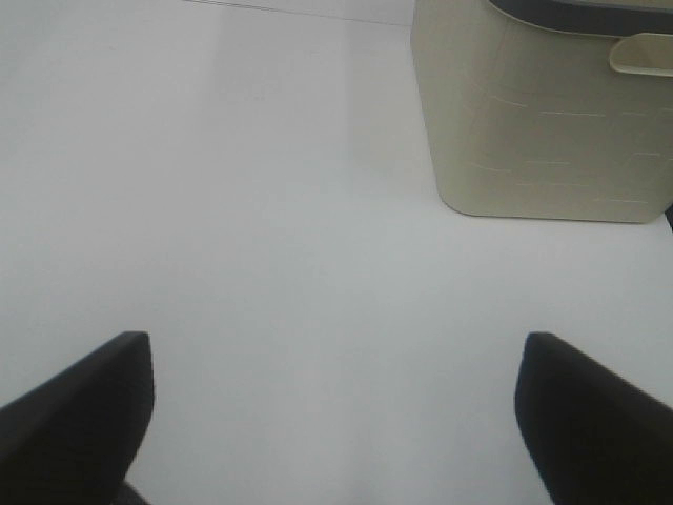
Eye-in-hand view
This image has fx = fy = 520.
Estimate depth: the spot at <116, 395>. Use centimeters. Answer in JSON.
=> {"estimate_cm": 10.1}
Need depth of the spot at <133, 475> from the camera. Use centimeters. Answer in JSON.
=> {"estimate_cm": 32.0}
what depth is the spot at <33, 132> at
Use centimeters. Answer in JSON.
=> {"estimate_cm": 50.4}
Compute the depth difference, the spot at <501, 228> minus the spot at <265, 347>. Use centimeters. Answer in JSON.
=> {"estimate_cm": 8.7}
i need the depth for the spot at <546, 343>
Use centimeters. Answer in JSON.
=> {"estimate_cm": 11.0}
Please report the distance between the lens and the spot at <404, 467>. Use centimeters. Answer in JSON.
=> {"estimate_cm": 33.2}
